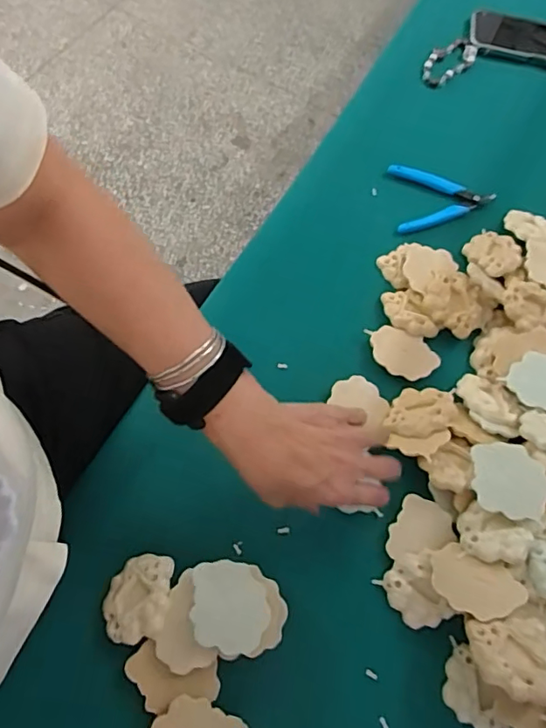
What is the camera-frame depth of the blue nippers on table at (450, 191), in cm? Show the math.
Opposite edges: (386, 169), (495, 198)
True span parallel to the image plane ≈ 12.8 cm
Span in pixels = √((495 − 386)² + (198 − 169)²) = 113 px
Focal length ≈ 530 px
Distance from the camera = focal length × true span ÷ span in pixels = 530 × 12.8 ÷ 113 = 60.0 cm
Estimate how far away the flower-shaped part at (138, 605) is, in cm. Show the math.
Opposite edges: (136, 556), (135, 644)
True span parallel to the image plane ≈ 6.9 cm
Span in pixels = √((136 − 135)² + (644 − 556)²) = 88 px
Distance from the camera = focal length × true span ÷ span in pixels = 530 × 6.9 ÷ 88 = 41.6 cm
